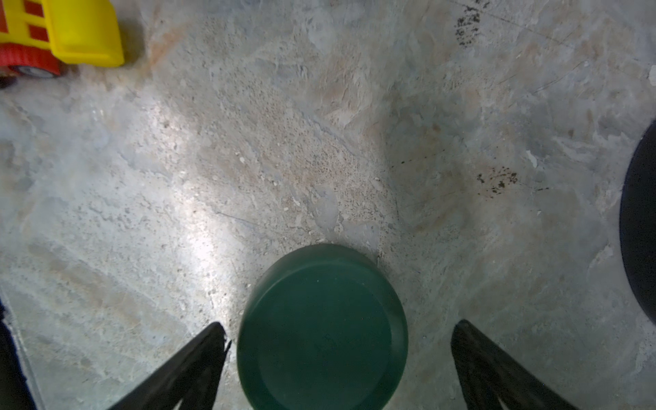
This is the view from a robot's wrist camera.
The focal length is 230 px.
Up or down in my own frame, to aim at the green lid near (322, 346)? Down.
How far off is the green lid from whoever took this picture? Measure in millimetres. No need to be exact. 104 mm.
